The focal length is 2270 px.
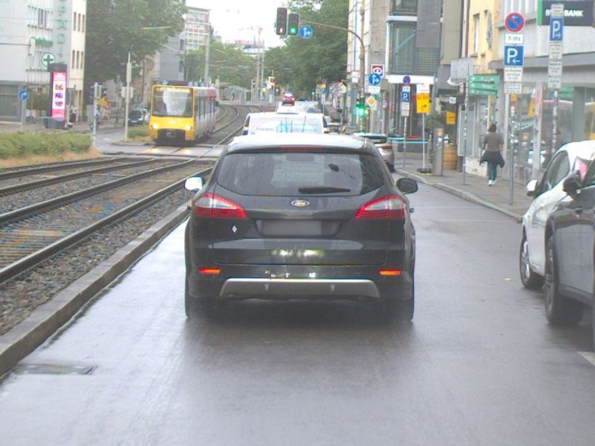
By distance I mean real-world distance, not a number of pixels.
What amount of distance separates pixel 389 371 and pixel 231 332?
8.12 feet

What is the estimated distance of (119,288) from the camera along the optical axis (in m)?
20.8

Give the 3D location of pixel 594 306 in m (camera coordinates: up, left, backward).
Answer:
(-0.64, -2.31, -17.67)

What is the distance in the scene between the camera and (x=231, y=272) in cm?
1672

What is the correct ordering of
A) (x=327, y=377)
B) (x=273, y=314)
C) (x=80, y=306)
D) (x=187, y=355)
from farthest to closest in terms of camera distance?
(x=80, y=306) → (x=273, y=314) → (x=187, y=355) → (x=327, y=377)

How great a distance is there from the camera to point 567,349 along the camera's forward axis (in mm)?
15954

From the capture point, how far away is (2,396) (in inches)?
494

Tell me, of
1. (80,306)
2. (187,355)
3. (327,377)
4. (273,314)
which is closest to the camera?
(327,377)

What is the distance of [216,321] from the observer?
17150 mm

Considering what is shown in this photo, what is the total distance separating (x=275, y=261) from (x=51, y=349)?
7.61ft

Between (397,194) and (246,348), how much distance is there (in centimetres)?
172

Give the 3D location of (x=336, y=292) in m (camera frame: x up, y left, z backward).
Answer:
(-0.50, -0.29, -16.56)

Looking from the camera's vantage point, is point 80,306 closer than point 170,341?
No

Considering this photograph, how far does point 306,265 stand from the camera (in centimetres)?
1659

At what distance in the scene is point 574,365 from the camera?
47.4ft

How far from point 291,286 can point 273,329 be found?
43cm

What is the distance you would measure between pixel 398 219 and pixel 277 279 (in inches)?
39.2

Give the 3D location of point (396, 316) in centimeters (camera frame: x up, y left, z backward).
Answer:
(-69, -73, -1676)

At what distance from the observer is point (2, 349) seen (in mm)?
14500

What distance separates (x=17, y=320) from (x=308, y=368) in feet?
10.5

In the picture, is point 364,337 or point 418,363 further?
point 364,337

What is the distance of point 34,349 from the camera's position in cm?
1466

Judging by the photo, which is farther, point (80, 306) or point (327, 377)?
point (80, 306)
